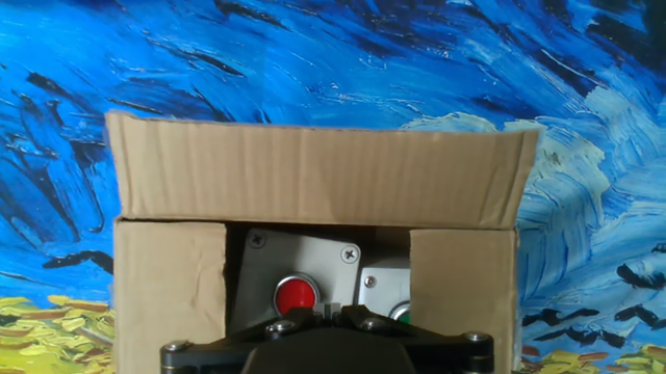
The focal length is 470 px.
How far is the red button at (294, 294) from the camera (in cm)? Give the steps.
True size: about 2.4 cm
Edge pixels: (275, 299), (314, 289)
Apparent size = sqrt((314 - 275)^2 + (299 - 289)^2) = 40 px
Depth = focal length * true size / apparent size = 470 * 2.4 / 40 = 28.2 cm
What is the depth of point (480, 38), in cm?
39.2
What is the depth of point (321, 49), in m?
0.386
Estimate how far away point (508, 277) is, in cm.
24.9
